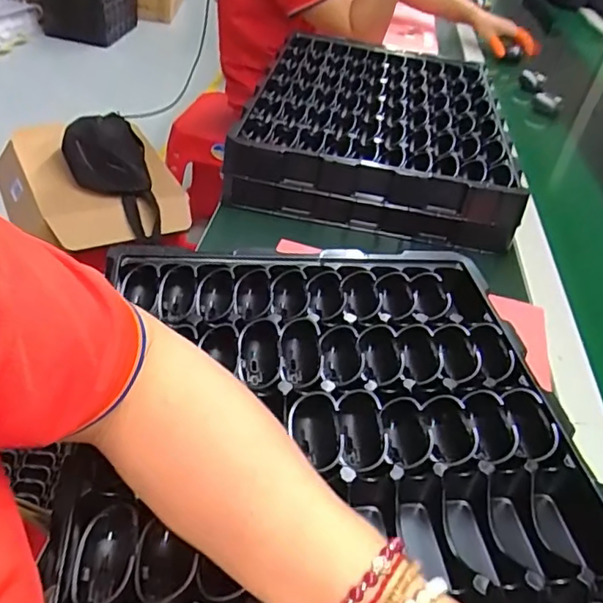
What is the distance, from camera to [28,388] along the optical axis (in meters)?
0.234

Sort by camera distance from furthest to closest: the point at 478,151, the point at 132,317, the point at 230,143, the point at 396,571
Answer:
the point at 478,151 > the point at 230,143 > the point at 132,317 > the point at 396,571

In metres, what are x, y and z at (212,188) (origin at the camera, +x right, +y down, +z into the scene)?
(-0.228, -0.290, 1.450)

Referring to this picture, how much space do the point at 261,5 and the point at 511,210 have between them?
24.04 inches

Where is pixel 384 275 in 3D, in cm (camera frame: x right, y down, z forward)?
(7.5, -2.3, 50.9)

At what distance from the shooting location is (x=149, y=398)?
28.7 cm

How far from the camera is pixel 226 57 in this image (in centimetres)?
111.8

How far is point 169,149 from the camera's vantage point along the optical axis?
4.373 ft

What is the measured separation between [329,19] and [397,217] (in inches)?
24.88

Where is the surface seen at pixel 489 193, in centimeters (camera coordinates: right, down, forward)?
(19.8, -11.5, 59.3)

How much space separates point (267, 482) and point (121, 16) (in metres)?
2.277

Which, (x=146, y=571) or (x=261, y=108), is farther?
(x=261, y=108)

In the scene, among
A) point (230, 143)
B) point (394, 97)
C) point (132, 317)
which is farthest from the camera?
point (394, 97)

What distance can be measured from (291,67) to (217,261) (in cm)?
43.9

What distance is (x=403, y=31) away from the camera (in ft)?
3.902

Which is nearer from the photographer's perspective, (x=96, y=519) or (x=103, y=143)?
(x=96, y=519)

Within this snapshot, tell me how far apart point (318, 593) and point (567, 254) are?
80.5 centimetres

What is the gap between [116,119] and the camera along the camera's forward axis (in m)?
1.123

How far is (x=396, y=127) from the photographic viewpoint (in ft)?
2.290

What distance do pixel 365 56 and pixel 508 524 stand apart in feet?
2.351

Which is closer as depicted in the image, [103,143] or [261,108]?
[261,108]

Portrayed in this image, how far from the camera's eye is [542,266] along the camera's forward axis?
0.653 meters

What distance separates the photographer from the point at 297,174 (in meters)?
0.603
